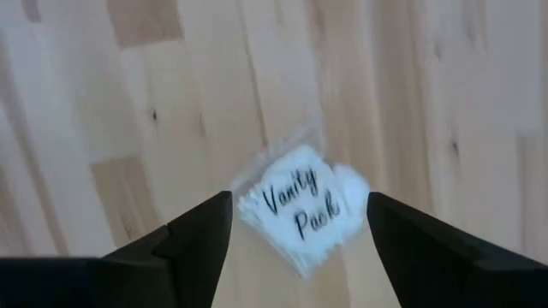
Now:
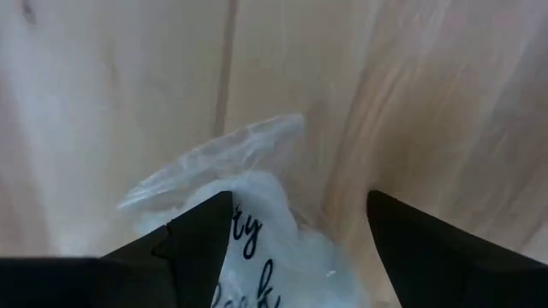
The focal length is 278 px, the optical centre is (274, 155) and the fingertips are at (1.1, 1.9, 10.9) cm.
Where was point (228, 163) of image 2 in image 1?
[278, 150]
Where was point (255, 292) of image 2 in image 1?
[325, 208]
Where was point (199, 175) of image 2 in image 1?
[265, 163]
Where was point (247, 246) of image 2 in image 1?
[312, 190]
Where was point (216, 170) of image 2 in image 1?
[273, 156]
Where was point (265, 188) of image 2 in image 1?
[304, 156]
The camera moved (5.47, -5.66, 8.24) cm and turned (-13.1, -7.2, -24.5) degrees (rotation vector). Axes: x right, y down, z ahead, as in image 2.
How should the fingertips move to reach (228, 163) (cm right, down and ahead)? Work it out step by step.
In image 1: (278, 150)
Lens distortion: small
With the camera's turn undone = (278, 150) rotated by (13.1, 7.2, 24.5) degrees = (329, 96)
Parallax in x = 329 - 228 = 101 px
Pixels from centre = 329 - 274 = 55 px
Depth = (focal length * move right - pixels from centre * move ahead) / parallax = (278 * 5.47 - 55 * 8.24) / 101 = (1520.66 - 453.2) / 101 = 1067.46 / 101 = 10.6 cm
Right of the camera = (x - centre x) * depth / focal length = (228 - 274) * 10.6 / 278 = -1.8 cm
Down from the camera = (y - centre y) * depth / focal length = (163 - 155) * 10.6 / 278 = 0.3 cm
Offset = (right, down, depth) - fingertips = (-1.8, 0.3, 10.6) - (1.1, 1.9, 10.9) = (-2.9, -1.6, -0.3) cm
Is that point where the fingertips would close? maybe
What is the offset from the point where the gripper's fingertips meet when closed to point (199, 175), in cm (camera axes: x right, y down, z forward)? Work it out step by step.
In image 1: (265, 163)
Lens distortion: small
With the camera's turn undone = (265, 163) rotated by (13.1, 7.2, 24.5) degrees = (310, 103)
Parallax in x = 310 - 199 = 111 px
Pixels from centre = 310 - 274 = 36 px
Depth = (focal length * move right - pixels from centre * move ahead) / parallax = (278 * 5.47 - 36 * 8.24) / 111 = (1520.66 - 296.64) / 111 = 1224.02 / 111 = 11.0 cm
Right of the camera = (x - centre x) * depth / focal length = (199 - 274) * 11.0 / 278 = -3.0 cm
Down from the camera = (y - centre y) * depth / focal length = (175 - 155) * 11.0 / 278 = 0.8 cm
Offset = (right, down, depth) - fingertips = (-3.0, 0.8, 11.0) - (1.1, 1.9, 10.9) = (-4.1, -1.1, 0.1) cm
Is that point where the fingertips would close? maybe
